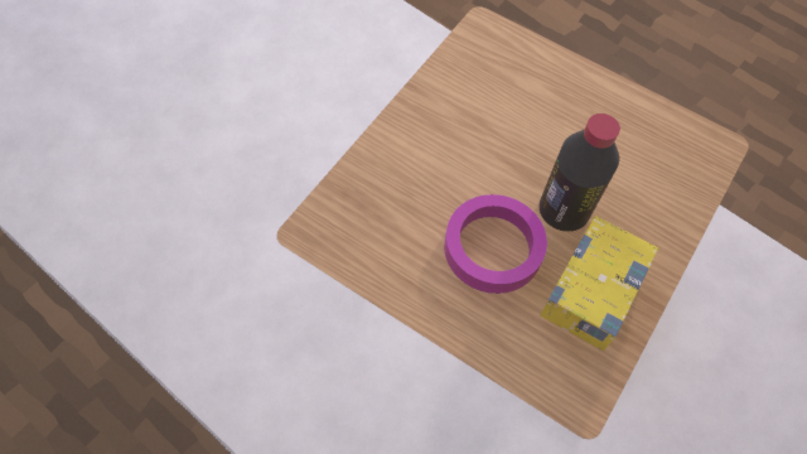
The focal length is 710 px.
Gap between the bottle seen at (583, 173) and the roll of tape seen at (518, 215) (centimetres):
1.6
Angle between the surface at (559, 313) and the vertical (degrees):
1
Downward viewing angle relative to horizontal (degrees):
61
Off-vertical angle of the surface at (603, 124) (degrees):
90
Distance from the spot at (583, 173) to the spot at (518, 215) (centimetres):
9.6
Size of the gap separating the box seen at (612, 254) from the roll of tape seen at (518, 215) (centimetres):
2.3
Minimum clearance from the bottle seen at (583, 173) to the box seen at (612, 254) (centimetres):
0.8
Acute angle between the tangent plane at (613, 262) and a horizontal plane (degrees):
0
